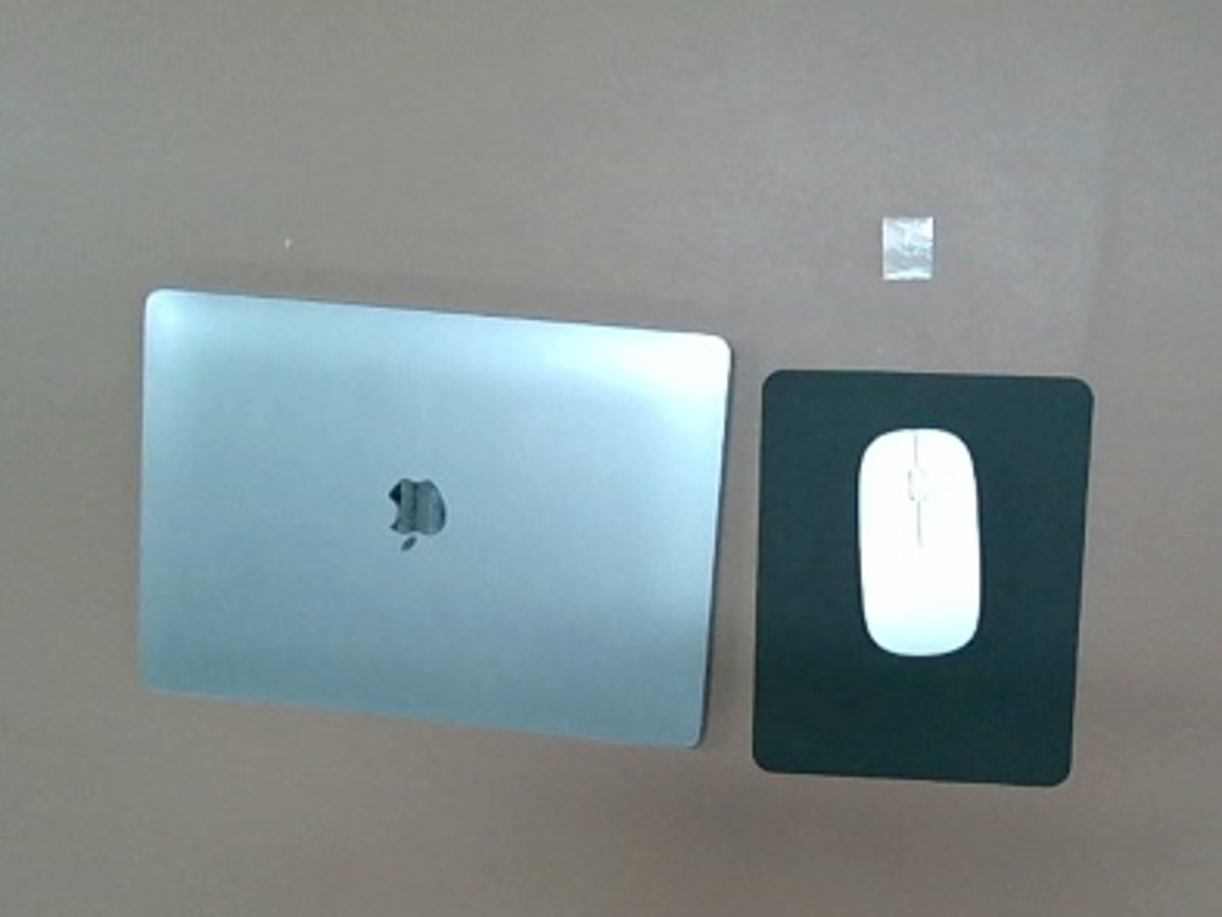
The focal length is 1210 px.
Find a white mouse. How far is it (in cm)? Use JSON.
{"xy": [915, 474], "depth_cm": 60.0}
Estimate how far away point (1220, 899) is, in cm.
61.6
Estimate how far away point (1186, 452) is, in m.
0.590
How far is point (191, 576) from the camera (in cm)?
62.8
